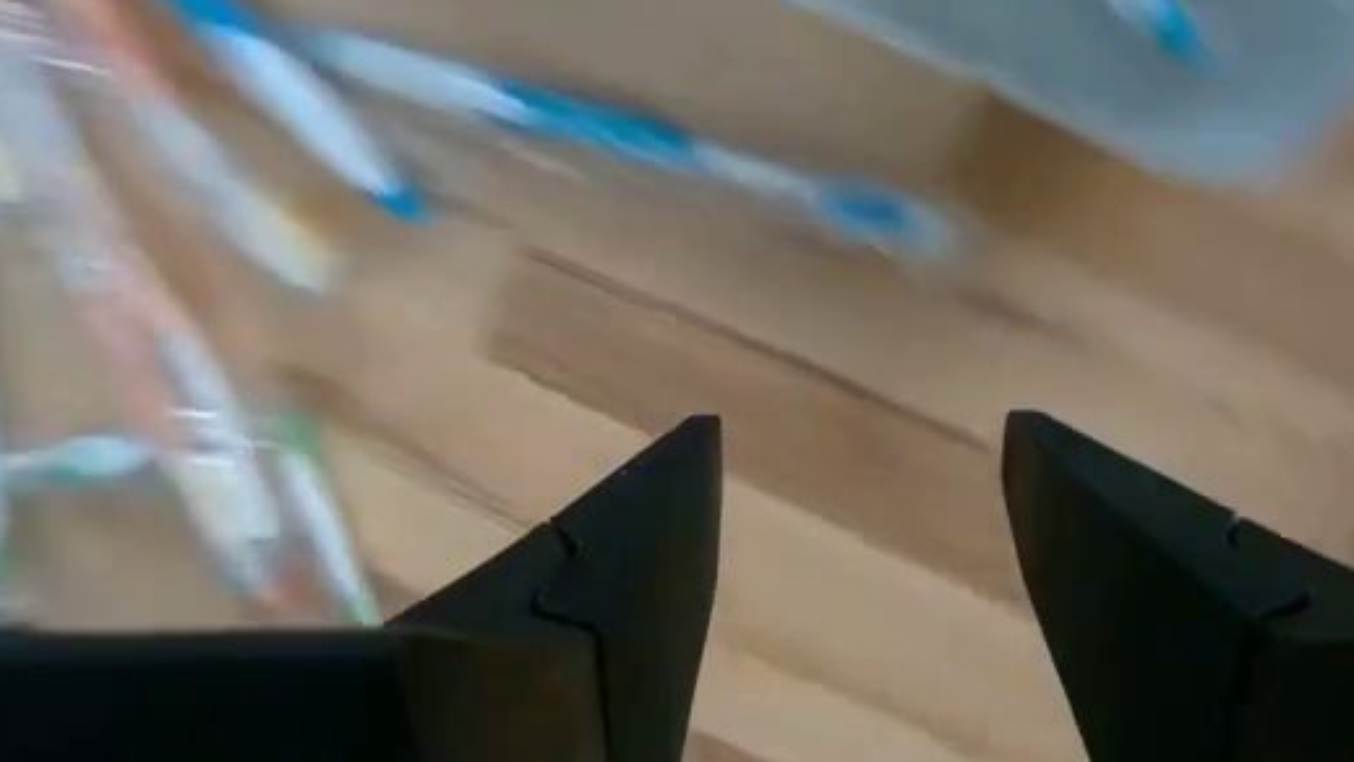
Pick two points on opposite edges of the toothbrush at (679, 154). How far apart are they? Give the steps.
Physical size ≈ 19.0 cm
Endpoints: (307, 36), (956, 242)
Size in the image = √((956 − 307)² + (242 − 36)²) = 681 px
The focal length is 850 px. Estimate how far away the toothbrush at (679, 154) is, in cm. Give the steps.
Depth = focal length × physical size ÷ size in the image = 850 × 19.0 ÷ 681 = 23.7 cm
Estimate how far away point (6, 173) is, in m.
0.260
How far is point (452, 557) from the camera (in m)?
0.274
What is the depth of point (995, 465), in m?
0.238
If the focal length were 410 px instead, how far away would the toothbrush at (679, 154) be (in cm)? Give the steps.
Depth = focal length × physical size ÷ size in the image = 410 × 19.0 ÷ 681 = 11.4 cm
